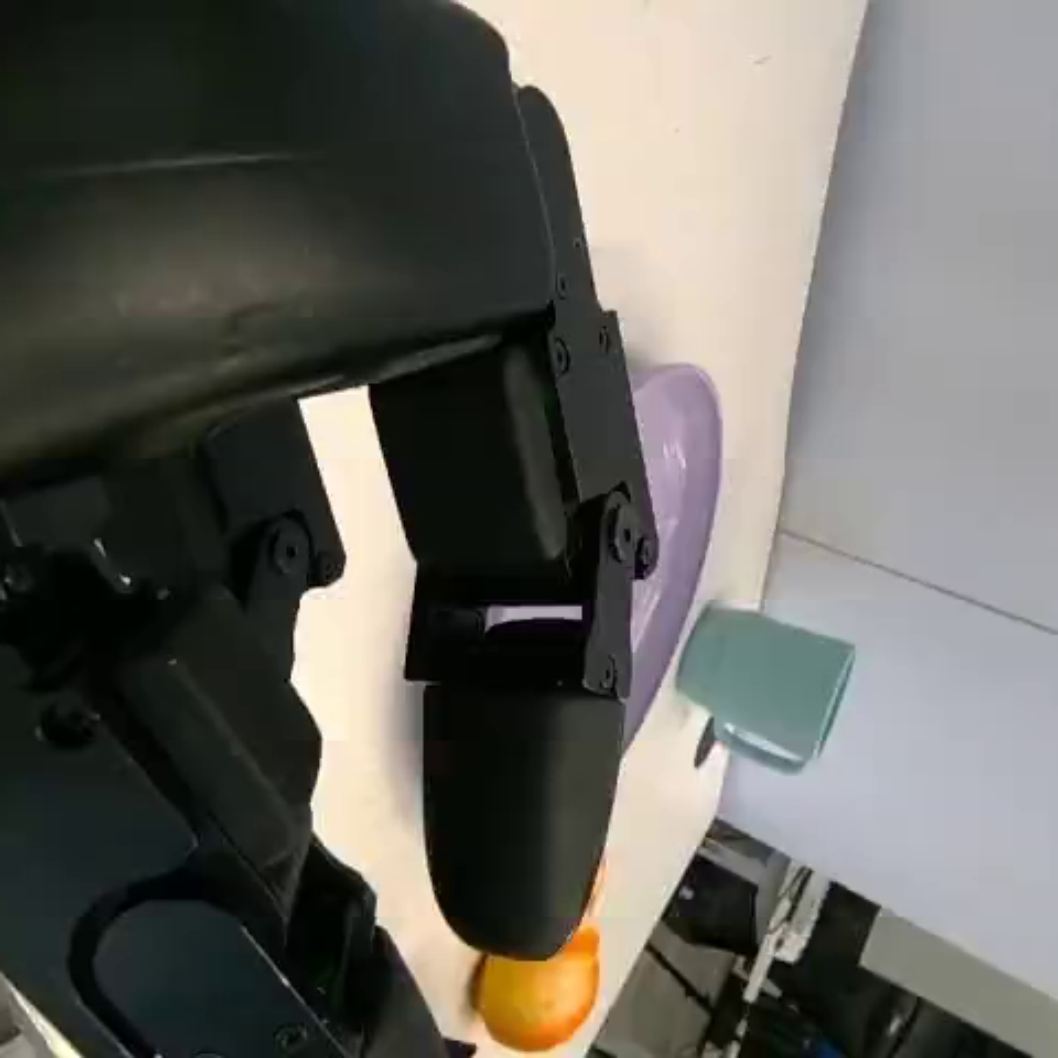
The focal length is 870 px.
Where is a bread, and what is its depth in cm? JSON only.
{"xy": [538, 999], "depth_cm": 40.0}
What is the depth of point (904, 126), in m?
0.483
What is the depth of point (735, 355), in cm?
45.9
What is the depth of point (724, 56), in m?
0.326
